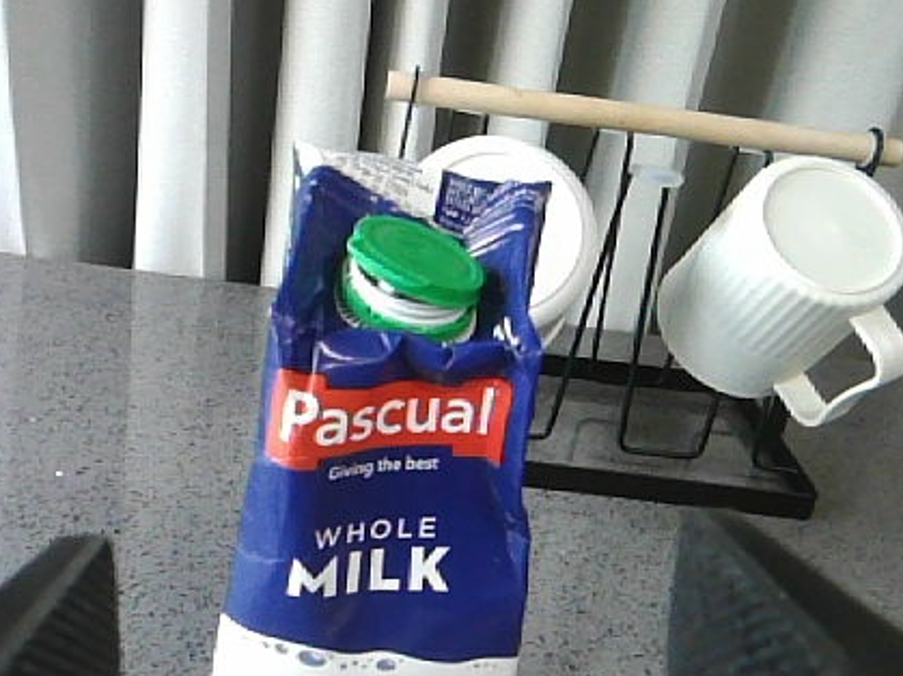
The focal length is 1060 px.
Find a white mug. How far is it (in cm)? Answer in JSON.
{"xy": [794, 270], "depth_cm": 43.8}
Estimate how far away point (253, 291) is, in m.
0.679
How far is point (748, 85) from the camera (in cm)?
67.2
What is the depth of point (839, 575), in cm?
48.3
